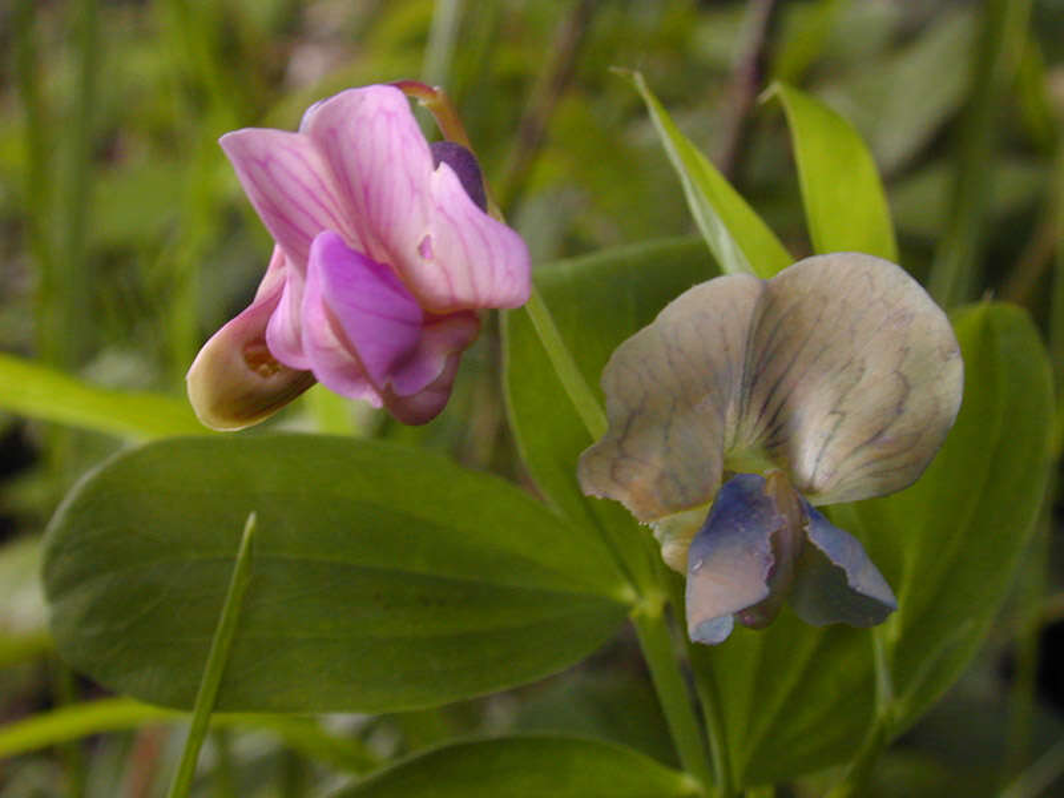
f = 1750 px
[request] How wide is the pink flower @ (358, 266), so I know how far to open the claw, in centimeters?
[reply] 1.5 centimeters.
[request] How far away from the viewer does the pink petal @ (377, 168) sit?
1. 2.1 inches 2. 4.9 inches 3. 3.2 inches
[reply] 3
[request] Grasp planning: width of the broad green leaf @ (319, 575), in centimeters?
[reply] 1.4 centimeters.
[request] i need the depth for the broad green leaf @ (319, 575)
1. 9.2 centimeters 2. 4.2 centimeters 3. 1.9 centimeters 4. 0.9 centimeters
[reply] 1
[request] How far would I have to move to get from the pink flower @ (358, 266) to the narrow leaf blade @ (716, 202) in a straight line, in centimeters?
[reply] 1.9 centimeters.
